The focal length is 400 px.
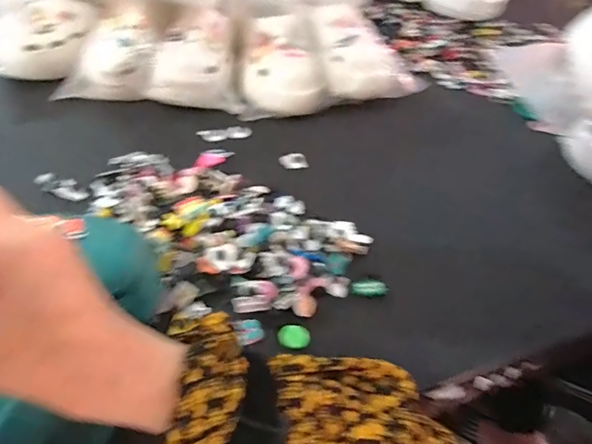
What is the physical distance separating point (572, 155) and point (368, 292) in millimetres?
460

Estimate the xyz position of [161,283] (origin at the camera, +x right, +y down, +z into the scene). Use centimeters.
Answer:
(-14.4, 6.5, 41.4)

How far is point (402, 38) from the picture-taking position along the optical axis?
2.970 ft

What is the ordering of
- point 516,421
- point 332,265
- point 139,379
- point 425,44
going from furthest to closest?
point 516,421
point 425,44
point 332,265
point 139,379

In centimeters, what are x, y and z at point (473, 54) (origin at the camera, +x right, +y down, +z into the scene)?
(36.7, -35.2, 88.6)

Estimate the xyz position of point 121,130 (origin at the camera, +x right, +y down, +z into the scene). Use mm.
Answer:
(-280, -147, 614)

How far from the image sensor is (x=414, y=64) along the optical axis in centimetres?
84.8

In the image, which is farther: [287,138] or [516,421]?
[516,421]

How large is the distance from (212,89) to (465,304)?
0.478m

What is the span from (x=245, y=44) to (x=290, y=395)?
0.629m

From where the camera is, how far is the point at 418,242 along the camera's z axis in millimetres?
624

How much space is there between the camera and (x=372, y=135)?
0.676 meters

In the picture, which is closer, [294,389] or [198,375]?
[198,375]

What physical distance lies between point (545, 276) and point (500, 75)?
1.296 ft

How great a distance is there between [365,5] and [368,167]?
0.482 m

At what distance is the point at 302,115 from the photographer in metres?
0.661

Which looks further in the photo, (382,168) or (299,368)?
(382,168)

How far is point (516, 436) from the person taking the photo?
1.008 meters

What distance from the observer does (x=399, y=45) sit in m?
0.886

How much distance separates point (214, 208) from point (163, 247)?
3.01 inches

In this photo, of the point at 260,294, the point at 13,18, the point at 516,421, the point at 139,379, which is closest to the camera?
the point at 139,379

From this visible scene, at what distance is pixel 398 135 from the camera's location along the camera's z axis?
26.41 inches

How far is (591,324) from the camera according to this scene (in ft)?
2.168
